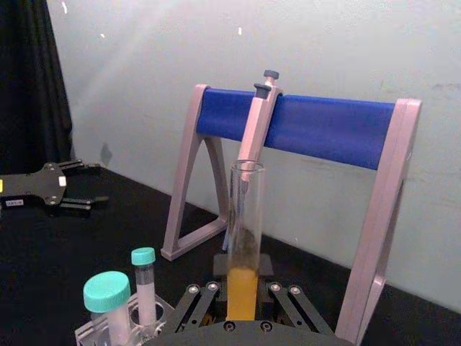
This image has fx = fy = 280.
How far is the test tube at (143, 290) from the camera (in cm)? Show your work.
Actual span ≈ 7.0 cm
Opposite edges: (143, 248), (144, 325)
Span in the image = √((144 − 143)² + (325 − 248)²) = 77 px
Depth = focal length × actual span / span in the image = 280 × 7.0 / 77 = 25.5 cm
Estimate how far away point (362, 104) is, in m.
0.29
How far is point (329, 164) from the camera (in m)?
0.45
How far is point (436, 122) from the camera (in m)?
0.35
